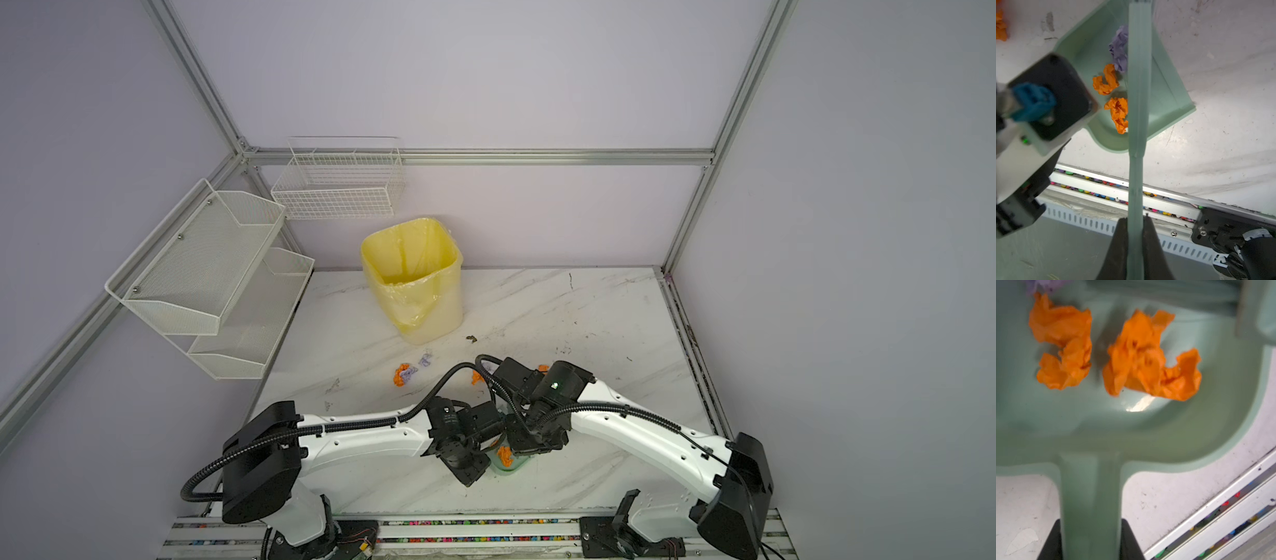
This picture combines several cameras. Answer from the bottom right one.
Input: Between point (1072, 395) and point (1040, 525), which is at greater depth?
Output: point (1040, 525)
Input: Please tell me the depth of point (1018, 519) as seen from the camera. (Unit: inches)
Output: I'd estimate 4.3 inches.
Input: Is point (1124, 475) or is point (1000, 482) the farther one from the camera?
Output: Point (1000, 482) is more distant.
